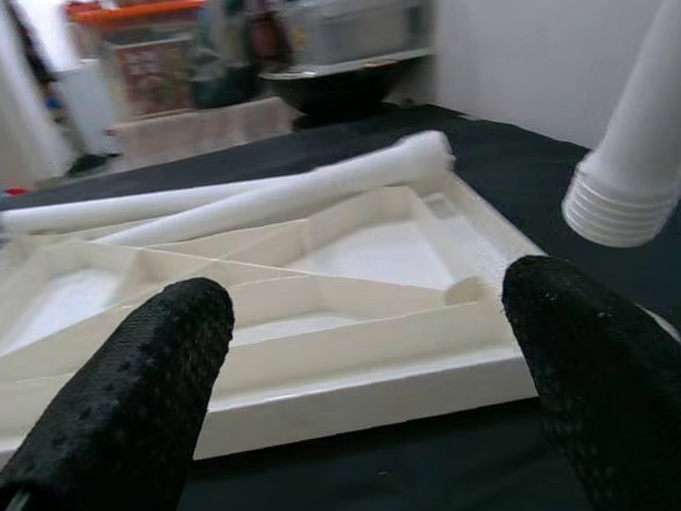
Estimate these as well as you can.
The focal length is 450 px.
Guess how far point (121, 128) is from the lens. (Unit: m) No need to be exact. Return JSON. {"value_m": 1.19}
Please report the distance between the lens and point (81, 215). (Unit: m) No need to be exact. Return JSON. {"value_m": 0.49}
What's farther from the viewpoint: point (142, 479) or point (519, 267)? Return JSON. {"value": "point (519, 267)"}
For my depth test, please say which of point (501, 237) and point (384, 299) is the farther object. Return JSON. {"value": "point (501, 237)"}
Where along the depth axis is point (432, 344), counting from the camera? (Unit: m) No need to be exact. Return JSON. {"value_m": 0.27}
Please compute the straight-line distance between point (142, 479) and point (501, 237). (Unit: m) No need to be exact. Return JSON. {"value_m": 0.34}
